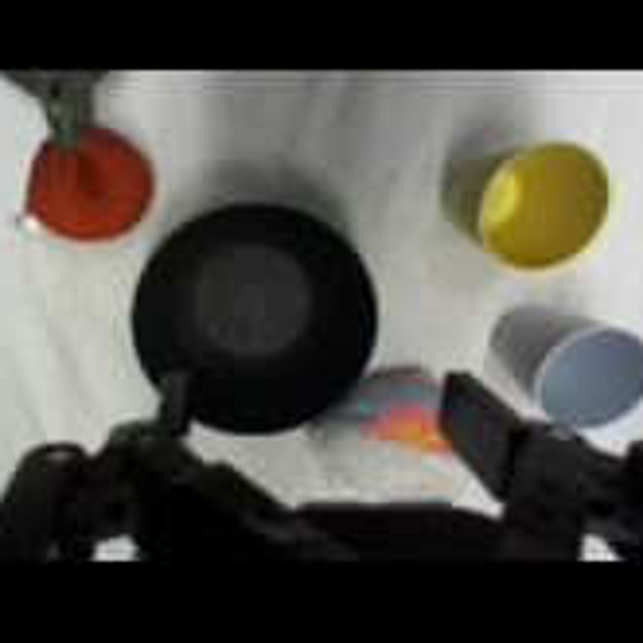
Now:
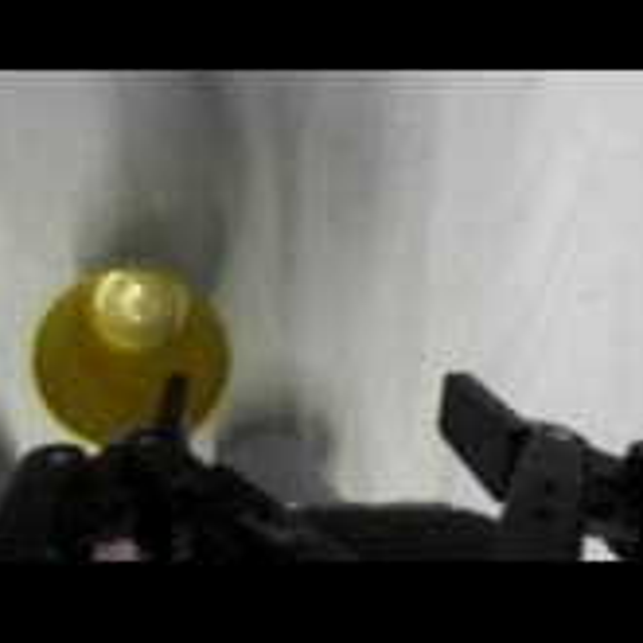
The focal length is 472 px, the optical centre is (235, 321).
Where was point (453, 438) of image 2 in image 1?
on the gripper
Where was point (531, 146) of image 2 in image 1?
out of view
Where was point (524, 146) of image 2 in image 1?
out of view
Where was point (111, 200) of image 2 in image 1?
[476, 117]
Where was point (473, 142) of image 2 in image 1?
out of view
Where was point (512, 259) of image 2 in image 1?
out of view
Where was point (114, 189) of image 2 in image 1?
[481, 109]
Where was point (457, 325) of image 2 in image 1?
out of view
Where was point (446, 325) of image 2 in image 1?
out of view
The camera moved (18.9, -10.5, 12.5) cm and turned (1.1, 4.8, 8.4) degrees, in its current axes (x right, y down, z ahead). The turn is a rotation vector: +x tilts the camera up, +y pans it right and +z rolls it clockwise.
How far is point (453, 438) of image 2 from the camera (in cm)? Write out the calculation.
Same point in image 1: it moves with the camera, so can't triangulate
Estimated depth ≈ 14.2 cm
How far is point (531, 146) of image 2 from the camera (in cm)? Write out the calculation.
Same point in image 1: out of view, so can't triangulate
Estimated depth ≈ 25.7 cm
